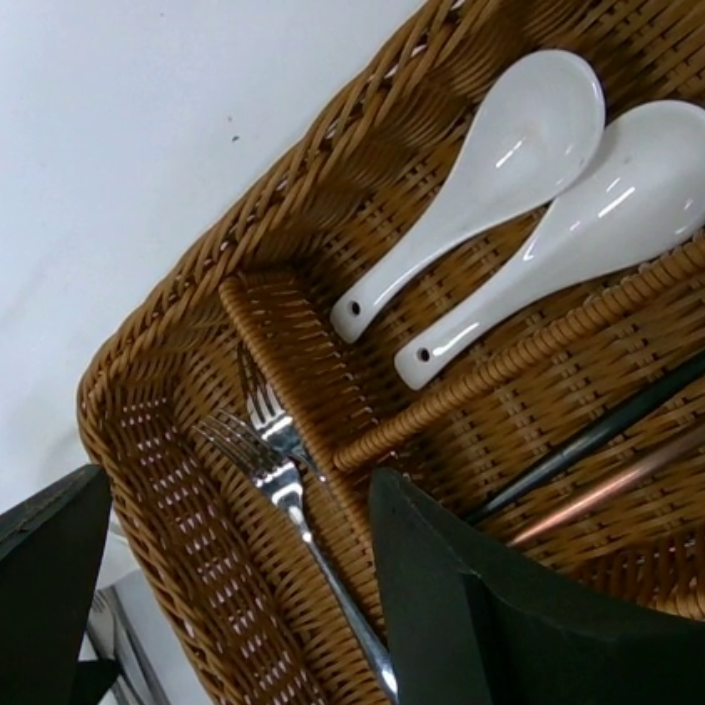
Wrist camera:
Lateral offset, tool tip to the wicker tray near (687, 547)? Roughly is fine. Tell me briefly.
Approximately 15 centimetres to the right.
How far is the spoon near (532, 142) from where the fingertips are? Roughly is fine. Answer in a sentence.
The spoon near (532, 142) is 15 centimetres away.
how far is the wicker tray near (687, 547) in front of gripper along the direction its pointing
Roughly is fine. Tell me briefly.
Approx. 2 centimetres.
